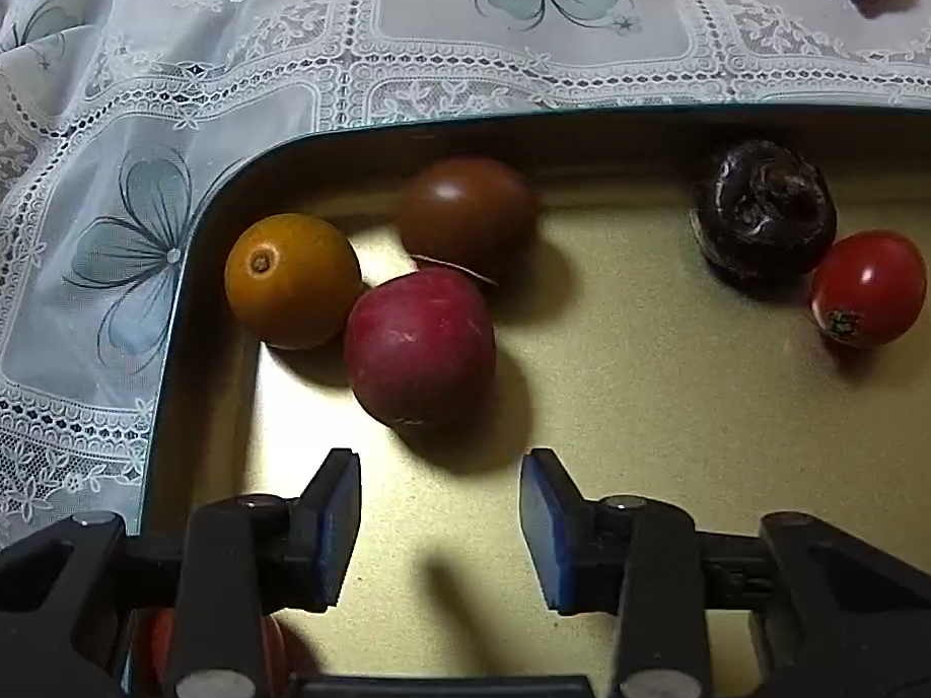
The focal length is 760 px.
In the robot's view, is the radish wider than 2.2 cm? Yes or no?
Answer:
Yes
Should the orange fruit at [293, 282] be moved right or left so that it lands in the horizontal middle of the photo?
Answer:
right
